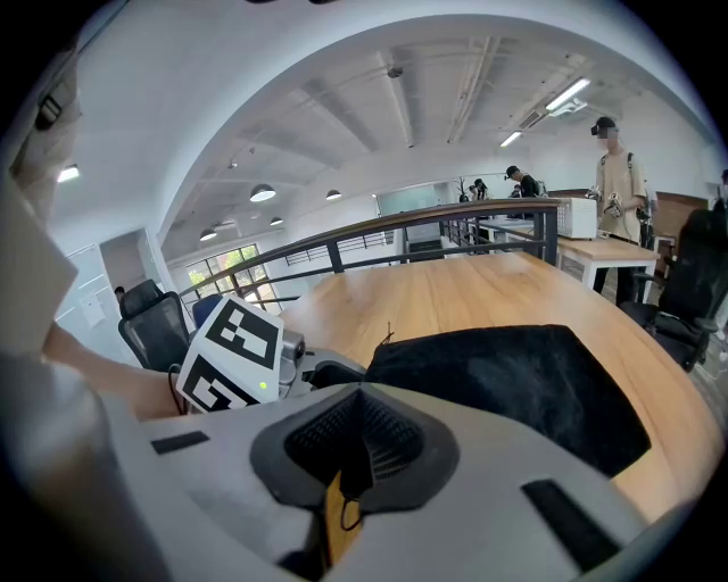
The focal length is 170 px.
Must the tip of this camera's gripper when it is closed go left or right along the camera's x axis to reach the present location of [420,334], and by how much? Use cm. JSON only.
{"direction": "right", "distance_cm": 11.7}

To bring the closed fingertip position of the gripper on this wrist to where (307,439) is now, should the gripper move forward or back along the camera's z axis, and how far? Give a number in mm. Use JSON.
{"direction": "back", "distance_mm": 43}

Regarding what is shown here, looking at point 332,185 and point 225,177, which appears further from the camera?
point 332,185

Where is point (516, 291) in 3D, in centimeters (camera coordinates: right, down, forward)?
(39.7, -1.6, 35.6)

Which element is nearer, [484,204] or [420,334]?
[420,334]

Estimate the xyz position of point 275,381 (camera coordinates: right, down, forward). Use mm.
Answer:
(-60, 57, 103)

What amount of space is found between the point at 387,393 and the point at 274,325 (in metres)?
0.112

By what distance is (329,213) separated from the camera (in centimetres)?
612.4

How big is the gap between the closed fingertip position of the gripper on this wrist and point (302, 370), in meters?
0.078

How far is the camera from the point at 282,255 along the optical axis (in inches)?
45.23

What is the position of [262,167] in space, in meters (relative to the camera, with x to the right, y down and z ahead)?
(-2.639, -3.400, 3.469)

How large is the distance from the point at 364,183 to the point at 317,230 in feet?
8.276

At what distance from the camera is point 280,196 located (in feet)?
17.823

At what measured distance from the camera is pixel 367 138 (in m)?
3.799

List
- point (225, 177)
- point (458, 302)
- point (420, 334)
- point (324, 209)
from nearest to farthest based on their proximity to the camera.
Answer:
point (420, 334)
point (458, 302)
point (225, 177)
point (324, 209)

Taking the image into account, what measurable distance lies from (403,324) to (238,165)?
16.645 ft

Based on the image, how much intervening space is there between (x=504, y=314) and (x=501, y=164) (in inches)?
274.79

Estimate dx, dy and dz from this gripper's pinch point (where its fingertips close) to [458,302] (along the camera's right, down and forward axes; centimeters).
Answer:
(23.8, -4.0, 27.7)

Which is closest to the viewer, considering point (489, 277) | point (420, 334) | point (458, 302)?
point (420, 334)

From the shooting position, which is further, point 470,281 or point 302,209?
point 302,209

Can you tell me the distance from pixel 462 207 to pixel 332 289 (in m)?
0.726

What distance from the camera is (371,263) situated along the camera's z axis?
3.265ft

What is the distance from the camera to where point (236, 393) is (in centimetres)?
8.1

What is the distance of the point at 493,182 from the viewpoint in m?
4.198

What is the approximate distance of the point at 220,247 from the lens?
451.2 centimetres

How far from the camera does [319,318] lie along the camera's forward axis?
485 mm

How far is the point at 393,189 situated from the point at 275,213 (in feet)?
14.809
